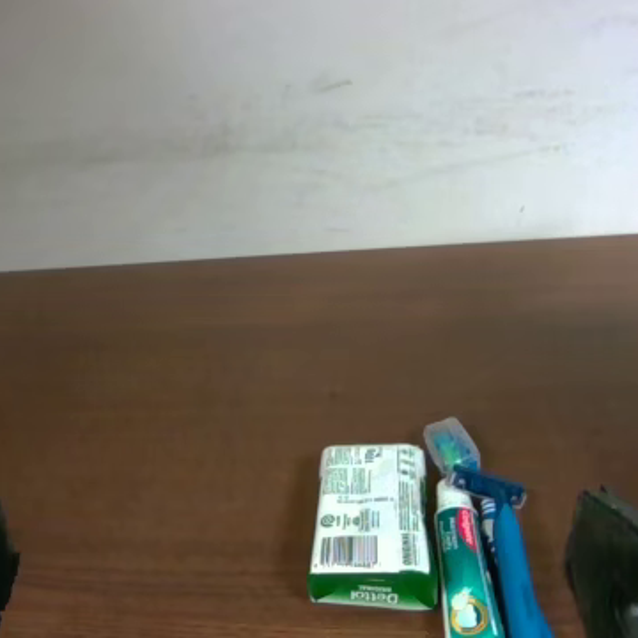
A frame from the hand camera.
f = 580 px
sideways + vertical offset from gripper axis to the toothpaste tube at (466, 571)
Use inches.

Right: 3.0 in; down: 5.5 in

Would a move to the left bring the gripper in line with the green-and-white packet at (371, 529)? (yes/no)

No

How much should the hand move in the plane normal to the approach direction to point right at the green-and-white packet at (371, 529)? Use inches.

Right: 1.4 in; down: 5.1 in

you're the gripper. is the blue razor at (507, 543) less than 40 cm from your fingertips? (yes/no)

Yes

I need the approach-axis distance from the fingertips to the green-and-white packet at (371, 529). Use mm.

~125 mm

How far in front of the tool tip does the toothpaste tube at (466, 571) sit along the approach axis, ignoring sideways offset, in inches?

~4.3 in

